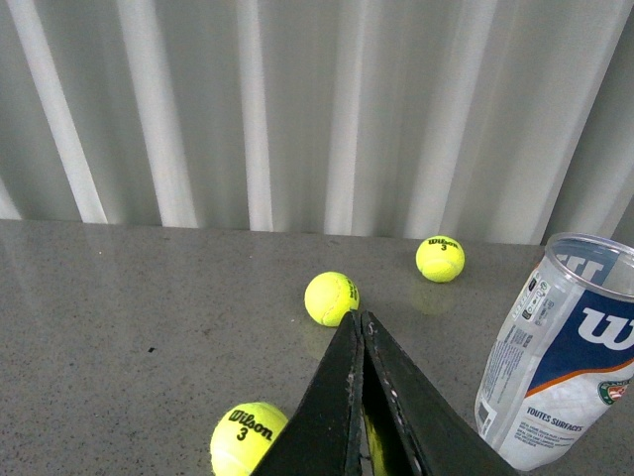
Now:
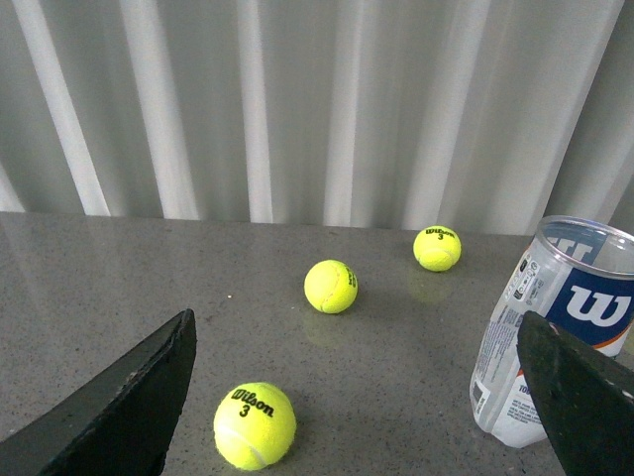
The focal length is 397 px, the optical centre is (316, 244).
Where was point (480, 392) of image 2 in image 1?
[486, 412]
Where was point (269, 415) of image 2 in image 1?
[268, 438]
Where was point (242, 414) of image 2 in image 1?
[239, 437]
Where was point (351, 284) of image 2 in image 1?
[352, 297]
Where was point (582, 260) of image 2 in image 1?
[593, 279]
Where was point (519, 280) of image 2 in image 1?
[528, 299]
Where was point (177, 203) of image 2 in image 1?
[176, 211]
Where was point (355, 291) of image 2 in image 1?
[356, 304]
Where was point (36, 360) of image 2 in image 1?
[28, 375]
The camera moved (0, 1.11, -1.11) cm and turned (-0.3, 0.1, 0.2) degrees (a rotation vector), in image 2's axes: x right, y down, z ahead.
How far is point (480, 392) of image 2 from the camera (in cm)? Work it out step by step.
Same point in image 1: (486, 412)
Lens distortion: small
With the camera's turn undone = (486, 412) rotated by (0.3, -0.1, -0.2) degrees = (485, 409)
Parallax in y = 409 - 392 = 17 px
Pixels from centre = 409 - 244 = 165 px
Depth = (focal length × move down - pixels from centre × move ahead) / parallax = (397 × 1.11 - 165 × (-1.11)) / 17 = (440.67 - (-183.15)) / 17 = 623.82 / 17 = 36.7 cm
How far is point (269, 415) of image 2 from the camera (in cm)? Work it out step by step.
Same point in image 1: (268, 438)
Lens distortion: small
With the camera's turn undone = (268, 438) rotated by (0.3, -0.1, -0.2) degrees = (268, 436)
Parallax in y = 436 - 415 = 21 px
Pixels from centre = 436 - 244 = 192 px
Depth = (focal length × move down - pixels from centre × move ahead) / parallax = (397 × 1.11 - 192 × (-1.11)) / 21 = (440.67 - (-213.12)) / 21 = 653.79 / 21 = 31.1 cm
